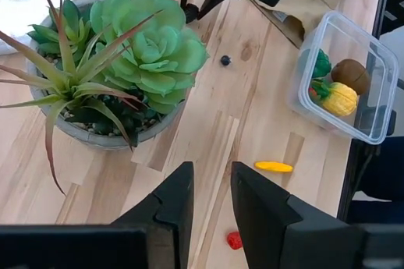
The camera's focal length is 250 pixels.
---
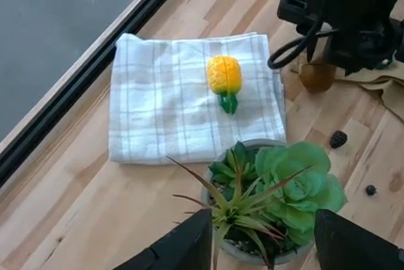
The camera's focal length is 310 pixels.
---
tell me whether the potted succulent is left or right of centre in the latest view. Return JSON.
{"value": "right"}
